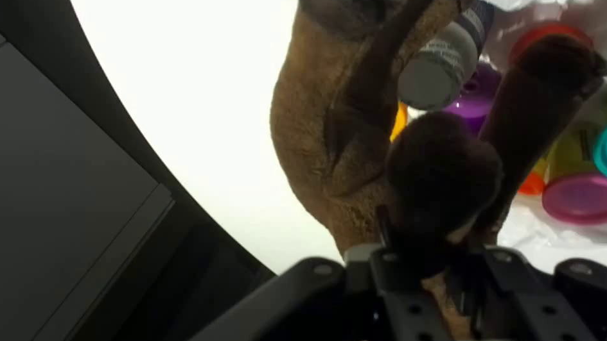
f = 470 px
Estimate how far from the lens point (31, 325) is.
189.7 centimetres

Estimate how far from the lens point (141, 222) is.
229.1 centimetres

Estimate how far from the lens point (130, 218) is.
226.6 centimetres

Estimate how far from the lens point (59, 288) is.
199.1 centimetres

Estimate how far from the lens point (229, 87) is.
46.3 centimetres

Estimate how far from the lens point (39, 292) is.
194.0 centimetres

